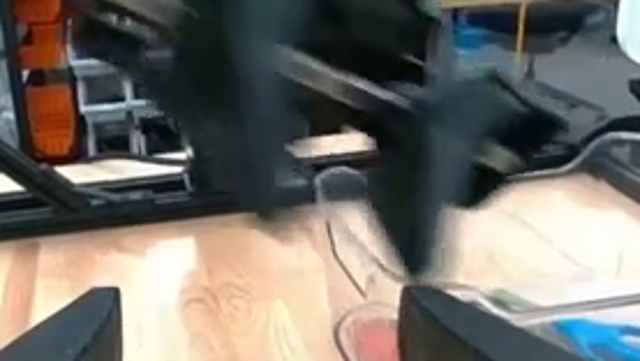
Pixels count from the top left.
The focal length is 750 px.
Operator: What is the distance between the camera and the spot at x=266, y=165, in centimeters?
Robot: The spot at x=266, y=165 sits about 21.7 centimeters away.
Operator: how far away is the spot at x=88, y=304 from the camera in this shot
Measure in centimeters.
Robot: Around 9.4 centimeters.
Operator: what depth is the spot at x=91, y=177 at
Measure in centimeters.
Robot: Roughly 77.0 centimeters.
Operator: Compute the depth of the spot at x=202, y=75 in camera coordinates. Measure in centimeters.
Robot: I'd say 23.4 centimeters.
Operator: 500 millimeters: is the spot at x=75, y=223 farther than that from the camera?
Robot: yes
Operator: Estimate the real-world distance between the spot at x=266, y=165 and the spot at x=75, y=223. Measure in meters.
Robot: Close to 0.496 meters.
